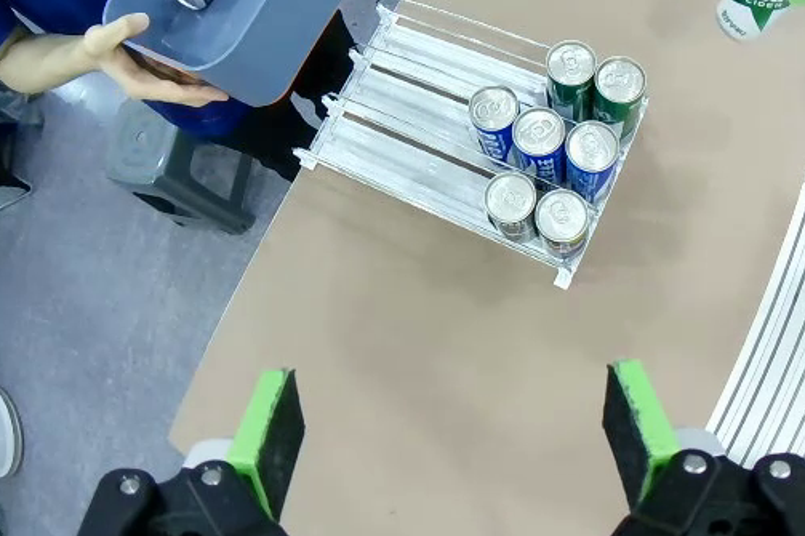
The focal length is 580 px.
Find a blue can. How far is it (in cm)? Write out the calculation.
Location: (538, 135)
Endpoints: (516, 145), (564, 145)
Size in the image = 564 - 516 = 48 px
Real size ≈ 4.6 cm
Distance from the camera = focal length × real size / size in the image = 580 × 4.6 / 48 = 55.6 cm
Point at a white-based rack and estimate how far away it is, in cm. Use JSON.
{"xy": [396, 132], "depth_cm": 73.2}
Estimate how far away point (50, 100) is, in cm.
206.1
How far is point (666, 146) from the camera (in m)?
0.67
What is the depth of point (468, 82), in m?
0.73
